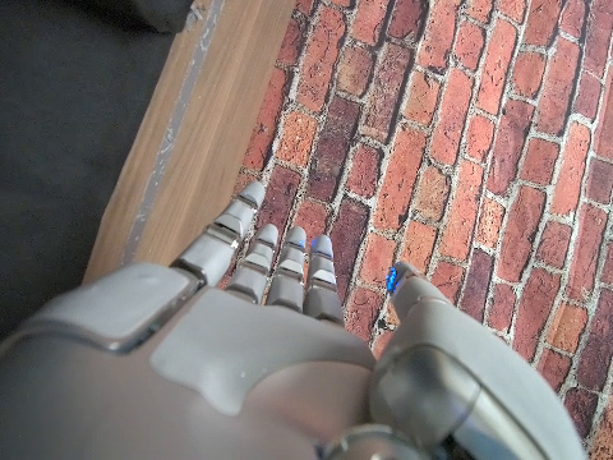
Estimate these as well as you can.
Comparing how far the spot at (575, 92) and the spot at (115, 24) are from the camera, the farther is the spot at (575, 92).
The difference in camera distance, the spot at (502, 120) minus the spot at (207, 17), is 327 mm.
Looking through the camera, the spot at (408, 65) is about 544 mm away.
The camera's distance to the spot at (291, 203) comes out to 514 mm.
